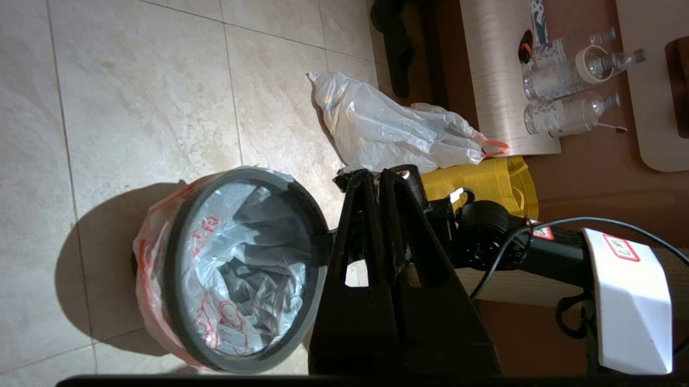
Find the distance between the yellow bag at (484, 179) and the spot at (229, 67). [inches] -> About 26.0in
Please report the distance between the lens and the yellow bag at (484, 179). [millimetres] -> About 863mm
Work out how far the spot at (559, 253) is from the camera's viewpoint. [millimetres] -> About 341mm
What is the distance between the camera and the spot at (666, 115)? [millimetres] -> About 894mm
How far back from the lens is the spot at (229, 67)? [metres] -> About 0.789m
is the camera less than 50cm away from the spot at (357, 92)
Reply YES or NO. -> NO
